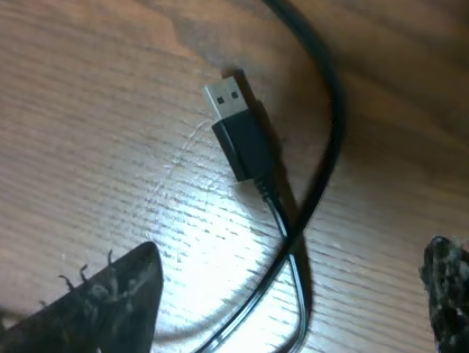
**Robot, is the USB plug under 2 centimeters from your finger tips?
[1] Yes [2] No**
[2]

